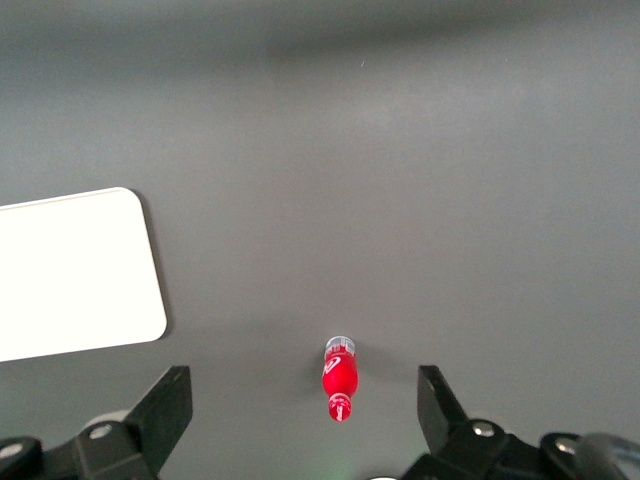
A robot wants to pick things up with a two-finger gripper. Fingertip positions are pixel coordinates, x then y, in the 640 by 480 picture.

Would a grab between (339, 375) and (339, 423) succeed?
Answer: Yes

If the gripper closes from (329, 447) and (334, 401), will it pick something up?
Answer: No

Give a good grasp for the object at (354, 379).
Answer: [[323, 393], [356, 396]]

